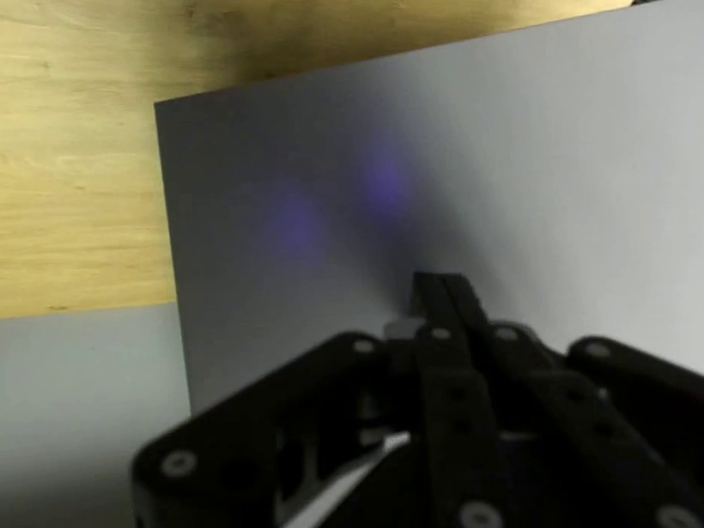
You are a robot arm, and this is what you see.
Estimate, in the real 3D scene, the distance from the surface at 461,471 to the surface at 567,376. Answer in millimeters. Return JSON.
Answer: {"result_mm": 38}
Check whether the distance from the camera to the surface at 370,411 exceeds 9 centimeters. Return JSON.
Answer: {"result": true}
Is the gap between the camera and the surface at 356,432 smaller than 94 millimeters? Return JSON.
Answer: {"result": false}
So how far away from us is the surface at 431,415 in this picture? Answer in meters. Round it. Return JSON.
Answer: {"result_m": 0.09}
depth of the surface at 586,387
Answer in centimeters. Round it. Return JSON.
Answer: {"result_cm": 10}
